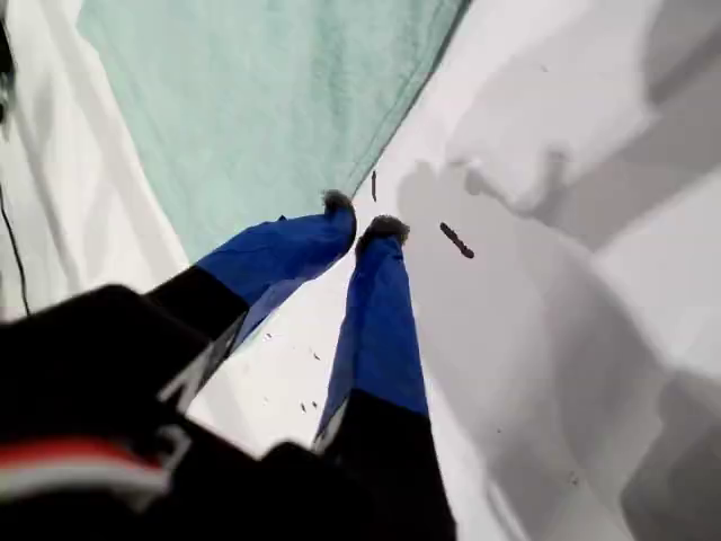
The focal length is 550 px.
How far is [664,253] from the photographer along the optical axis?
0.445 feet

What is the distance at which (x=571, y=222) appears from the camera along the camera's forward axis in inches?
5.89

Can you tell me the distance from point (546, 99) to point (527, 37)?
0.71 inches

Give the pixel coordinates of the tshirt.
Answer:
[259,102]

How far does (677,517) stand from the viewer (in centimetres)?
14.3

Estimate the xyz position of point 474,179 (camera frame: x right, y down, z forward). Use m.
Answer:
(0.036, -0.027, 0.167)

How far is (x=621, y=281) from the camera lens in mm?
143

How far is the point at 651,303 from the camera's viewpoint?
13.9 cm

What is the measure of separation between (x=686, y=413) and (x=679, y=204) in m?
0.052

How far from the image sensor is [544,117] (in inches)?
5.91

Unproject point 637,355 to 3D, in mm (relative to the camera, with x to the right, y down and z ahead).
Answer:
(72, 22, 143)

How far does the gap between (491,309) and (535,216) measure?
0.101 feet

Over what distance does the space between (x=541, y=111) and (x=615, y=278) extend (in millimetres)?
49

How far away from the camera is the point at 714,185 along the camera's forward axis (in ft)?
0.418

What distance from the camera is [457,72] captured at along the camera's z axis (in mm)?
166
